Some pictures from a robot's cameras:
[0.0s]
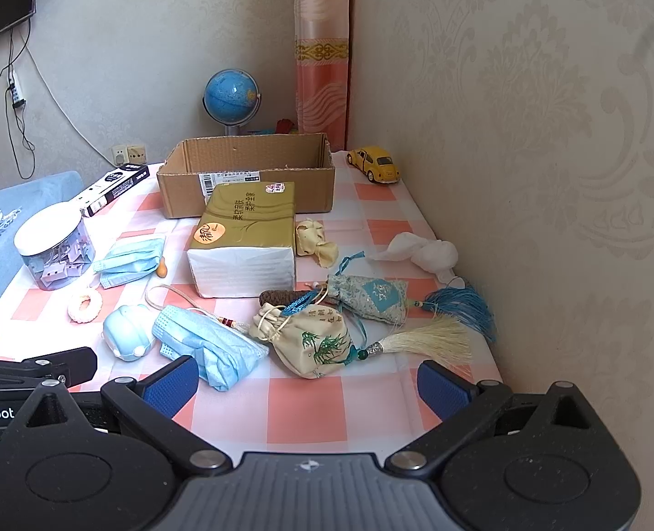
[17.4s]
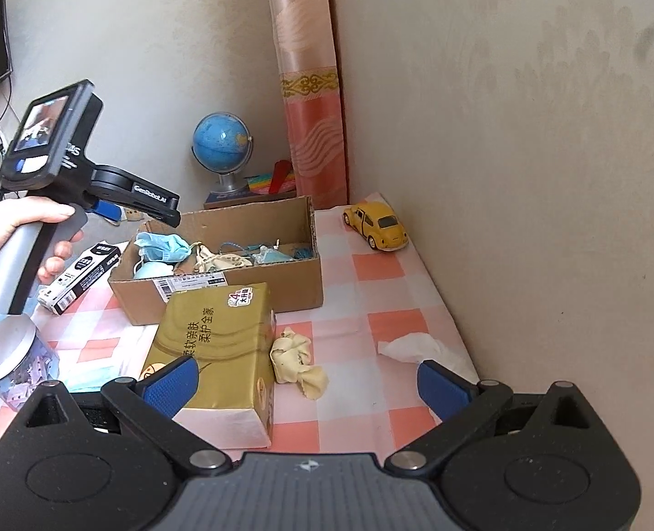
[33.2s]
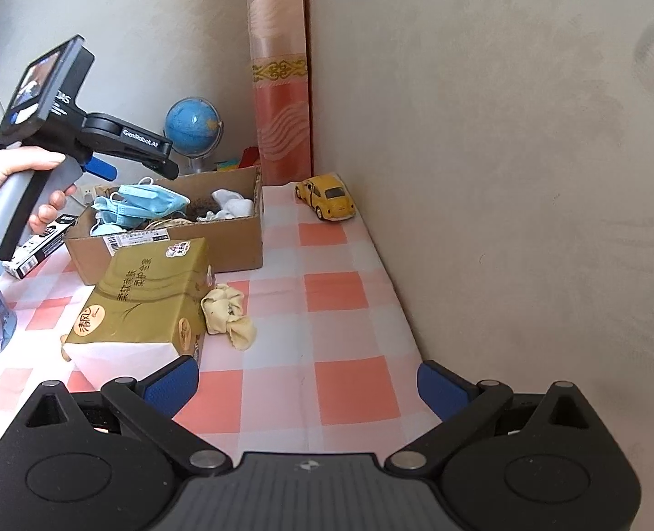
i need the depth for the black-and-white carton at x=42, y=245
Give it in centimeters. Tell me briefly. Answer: I'd say 38.7 centimetres.
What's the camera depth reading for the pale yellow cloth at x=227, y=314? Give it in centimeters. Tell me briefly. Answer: I'd say 26.7 centimetres.
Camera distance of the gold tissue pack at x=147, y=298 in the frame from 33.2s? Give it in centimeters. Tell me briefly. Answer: Roughly 22.6 centimetres.
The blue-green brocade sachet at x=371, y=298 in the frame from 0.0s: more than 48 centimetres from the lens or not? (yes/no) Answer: no
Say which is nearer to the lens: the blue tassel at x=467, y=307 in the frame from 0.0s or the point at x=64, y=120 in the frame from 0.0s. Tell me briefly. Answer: The blue tassel at x=467, y=307 in the frame from 0.0s is in front.
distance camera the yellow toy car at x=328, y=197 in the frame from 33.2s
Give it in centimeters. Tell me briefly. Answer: The depth is 43.3 centimetres.
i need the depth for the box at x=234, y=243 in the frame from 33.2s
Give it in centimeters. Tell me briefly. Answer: 33.0 centimetres or so.
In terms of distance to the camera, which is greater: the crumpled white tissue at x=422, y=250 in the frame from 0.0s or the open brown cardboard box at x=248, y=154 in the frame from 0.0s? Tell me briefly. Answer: The open brown cardboard box is the farther one.
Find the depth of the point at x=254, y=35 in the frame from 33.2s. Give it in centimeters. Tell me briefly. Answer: Approximately 70.0 centimetres.
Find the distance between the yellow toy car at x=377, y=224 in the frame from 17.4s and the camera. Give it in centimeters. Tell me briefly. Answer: 42.6 centimetres or so.
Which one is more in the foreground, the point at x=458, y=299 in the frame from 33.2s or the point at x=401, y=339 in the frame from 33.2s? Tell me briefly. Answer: The nearer one is the point at x=458, y=299 in the frame from 33.2s.
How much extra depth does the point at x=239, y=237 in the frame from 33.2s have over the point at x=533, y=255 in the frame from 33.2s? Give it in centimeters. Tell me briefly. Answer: by 19.1 centimetres
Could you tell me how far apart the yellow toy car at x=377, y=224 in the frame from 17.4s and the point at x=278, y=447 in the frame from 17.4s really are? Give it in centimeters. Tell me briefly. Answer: Around 29.1 centimetres, point to point.
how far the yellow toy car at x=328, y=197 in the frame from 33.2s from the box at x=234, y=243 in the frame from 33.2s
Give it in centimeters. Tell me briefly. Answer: roughly 15.3 centimetres
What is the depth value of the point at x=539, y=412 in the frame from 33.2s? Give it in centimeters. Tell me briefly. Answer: It's roughly 6.4 centimetres from the lens.
